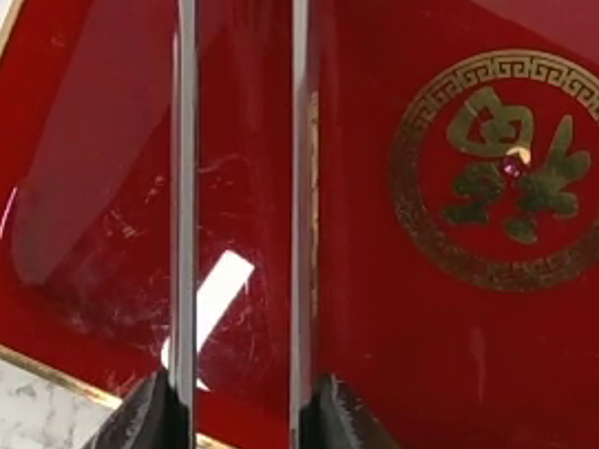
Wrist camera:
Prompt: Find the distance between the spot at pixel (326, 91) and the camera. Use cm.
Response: Estimated at 20.8 centimeters.

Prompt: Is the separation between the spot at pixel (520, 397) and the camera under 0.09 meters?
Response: no

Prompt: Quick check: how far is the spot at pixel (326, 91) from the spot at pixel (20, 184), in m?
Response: Approximately 0.078 meters.

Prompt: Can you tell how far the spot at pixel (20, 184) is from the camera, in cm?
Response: The depth is 21.2 centimeters.

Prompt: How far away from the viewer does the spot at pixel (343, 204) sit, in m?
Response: Approximately 0.204 meters.

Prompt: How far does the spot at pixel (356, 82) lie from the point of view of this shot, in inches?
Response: About 8.1 inches.

